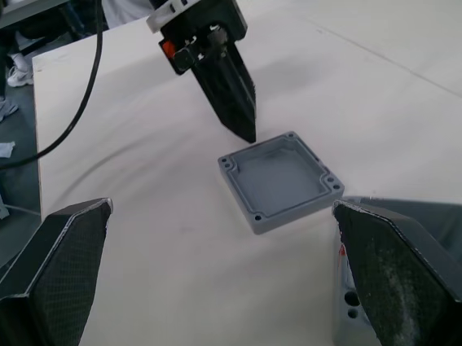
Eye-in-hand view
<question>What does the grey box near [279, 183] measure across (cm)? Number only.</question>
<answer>7.3</answer>
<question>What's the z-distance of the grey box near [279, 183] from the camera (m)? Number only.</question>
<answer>0.253</answer>
